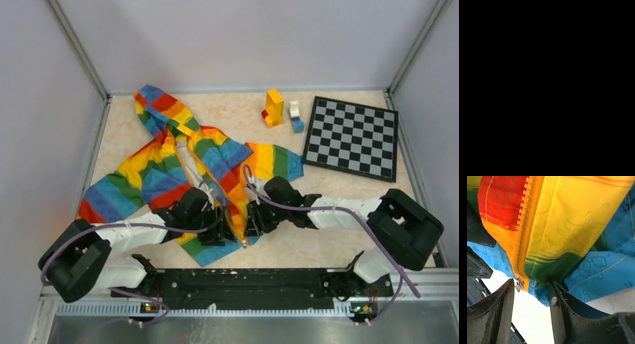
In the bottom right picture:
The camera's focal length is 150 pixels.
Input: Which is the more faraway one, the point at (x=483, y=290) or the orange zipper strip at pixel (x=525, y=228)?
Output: the point at (x=483, y=290)
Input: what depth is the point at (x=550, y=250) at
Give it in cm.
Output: about 10.0 cm
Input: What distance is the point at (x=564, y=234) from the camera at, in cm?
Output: about 9.5 cm
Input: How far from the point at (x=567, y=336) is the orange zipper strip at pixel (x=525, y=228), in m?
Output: about 0.063 m
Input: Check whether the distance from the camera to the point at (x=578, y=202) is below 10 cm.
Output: yep
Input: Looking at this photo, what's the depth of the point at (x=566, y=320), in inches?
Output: about 2.7 in
